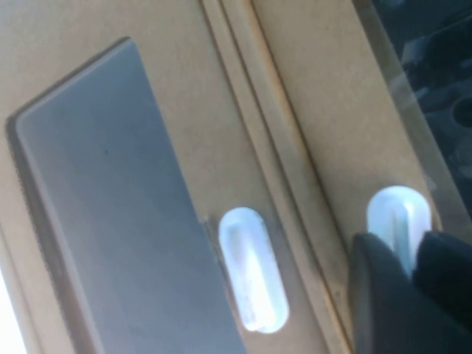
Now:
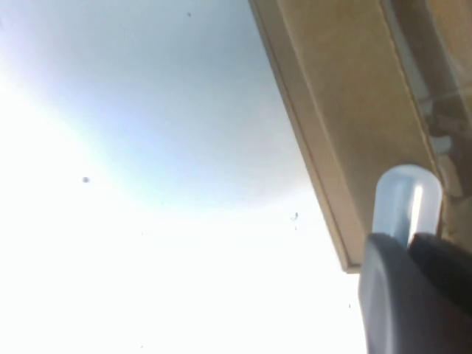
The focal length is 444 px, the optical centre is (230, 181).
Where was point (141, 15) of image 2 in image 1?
out of view
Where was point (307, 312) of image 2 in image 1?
out of view
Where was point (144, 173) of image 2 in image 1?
out of view
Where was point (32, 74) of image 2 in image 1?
out of view
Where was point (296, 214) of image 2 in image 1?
out of view
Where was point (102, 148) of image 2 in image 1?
out of view
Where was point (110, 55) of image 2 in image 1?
out of view
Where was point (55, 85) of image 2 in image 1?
out of view
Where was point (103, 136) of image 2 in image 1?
out of view
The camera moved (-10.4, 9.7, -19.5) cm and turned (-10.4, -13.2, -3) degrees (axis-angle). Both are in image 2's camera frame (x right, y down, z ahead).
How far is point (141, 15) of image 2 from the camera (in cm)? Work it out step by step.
Same point in image 1: out of view, so can't triangulate
Depth ≈ 30.6 cm
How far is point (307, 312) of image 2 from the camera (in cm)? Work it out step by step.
Same point in image 1: out of view, so can't triangulate
Depth ≈ 36.7 cm
